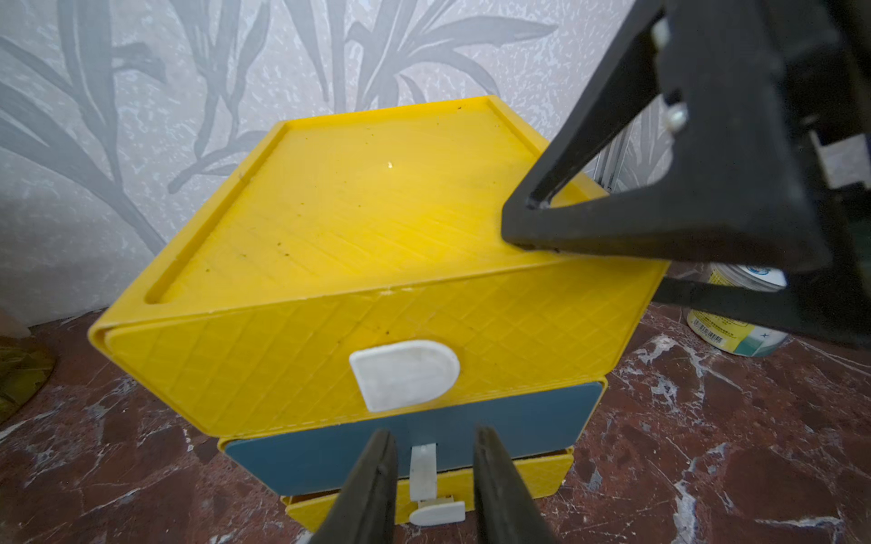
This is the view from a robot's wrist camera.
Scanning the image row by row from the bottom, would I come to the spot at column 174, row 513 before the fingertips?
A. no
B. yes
B. yes

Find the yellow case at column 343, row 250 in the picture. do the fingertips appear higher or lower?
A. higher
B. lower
B. lower

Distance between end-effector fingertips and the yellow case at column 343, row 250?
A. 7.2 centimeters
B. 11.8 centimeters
A. 7.2 centimeters

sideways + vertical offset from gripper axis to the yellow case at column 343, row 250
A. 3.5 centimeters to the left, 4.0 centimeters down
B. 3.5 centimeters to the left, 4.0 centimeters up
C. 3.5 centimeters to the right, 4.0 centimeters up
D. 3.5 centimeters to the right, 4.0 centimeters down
B. 3.5 centimeters to the left, 4.0 centimeters up

